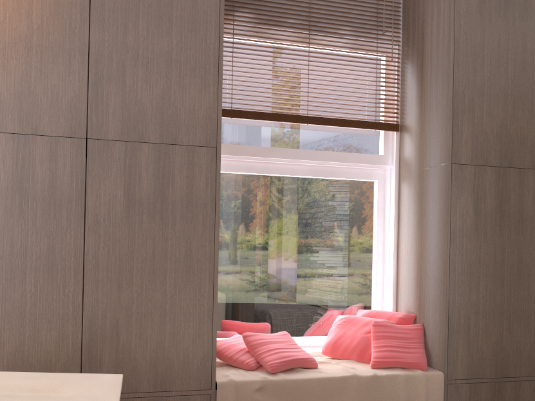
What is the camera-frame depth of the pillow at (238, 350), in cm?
359.0
